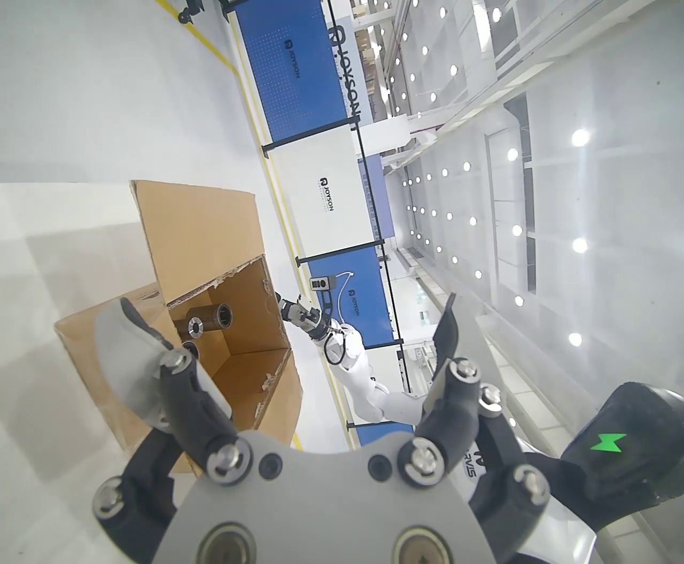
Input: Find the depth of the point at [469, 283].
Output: ~6.95 meters
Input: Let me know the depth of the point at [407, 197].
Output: ~7.98 meters
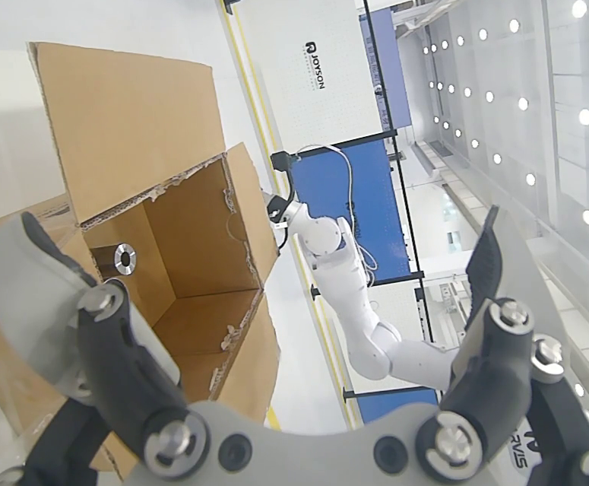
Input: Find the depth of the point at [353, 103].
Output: ~2.88 meters
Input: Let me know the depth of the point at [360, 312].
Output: ~0.74 meters
